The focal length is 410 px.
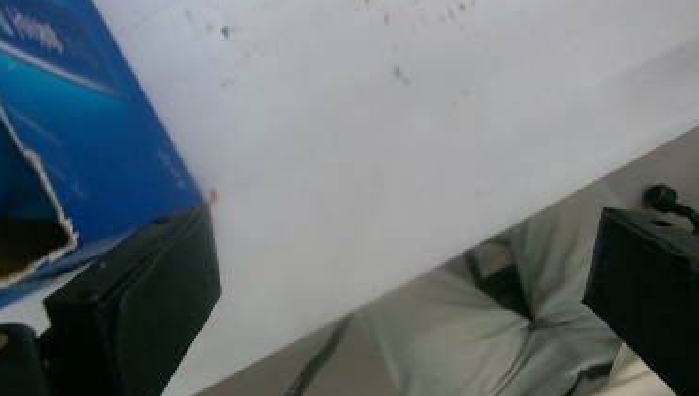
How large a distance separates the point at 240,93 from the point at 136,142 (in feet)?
0.305

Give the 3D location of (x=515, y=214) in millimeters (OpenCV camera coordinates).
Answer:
(145, 14, 352)

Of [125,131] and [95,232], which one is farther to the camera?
[125,131]

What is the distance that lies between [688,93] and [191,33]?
42.4cm

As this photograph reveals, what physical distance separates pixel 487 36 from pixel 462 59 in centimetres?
2.7

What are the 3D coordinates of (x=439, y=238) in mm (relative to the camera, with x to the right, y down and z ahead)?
(79, 36, 354)

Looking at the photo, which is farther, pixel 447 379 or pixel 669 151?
pixel 669 151

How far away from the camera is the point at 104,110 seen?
26.8cm

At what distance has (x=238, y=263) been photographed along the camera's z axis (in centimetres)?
35.7

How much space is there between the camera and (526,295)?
563 mm

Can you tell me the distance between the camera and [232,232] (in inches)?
13.97

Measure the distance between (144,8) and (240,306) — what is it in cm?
26.0

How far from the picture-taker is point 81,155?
22.3 cm

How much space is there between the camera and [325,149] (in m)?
0.348

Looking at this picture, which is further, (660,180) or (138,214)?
(660,180)

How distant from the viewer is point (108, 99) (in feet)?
0.920

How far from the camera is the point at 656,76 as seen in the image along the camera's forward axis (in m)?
0.342

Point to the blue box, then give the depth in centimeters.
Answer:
[85, 123], 24.2 centimeters
